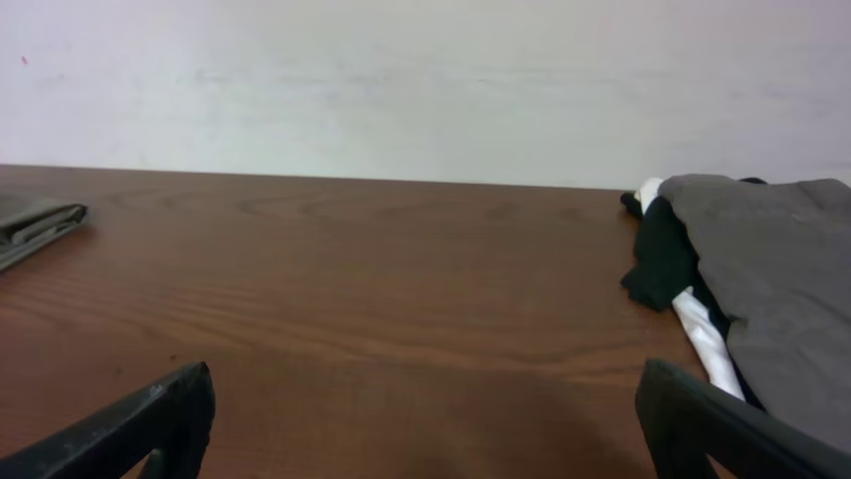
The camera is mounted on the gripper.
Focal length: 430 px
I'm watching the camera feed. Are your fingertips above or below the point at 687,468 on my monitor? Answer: above
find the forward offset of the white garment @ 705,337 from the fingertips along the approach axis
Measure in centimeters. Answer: 19.5 centimeters
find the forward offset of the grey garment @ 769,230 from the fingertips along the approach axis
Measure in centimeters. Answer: 28.0 centimeters
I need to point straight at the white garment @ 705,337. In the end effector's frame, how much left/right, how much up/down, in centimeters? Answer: 21.5 centimeters right / 13.3 centimeters down
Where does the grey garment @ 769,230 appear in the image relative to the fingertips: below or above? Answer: above
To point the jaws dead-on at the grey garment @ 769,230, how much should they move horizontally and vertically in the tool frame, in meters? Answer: 0.309 meters right / 0.082 meters down
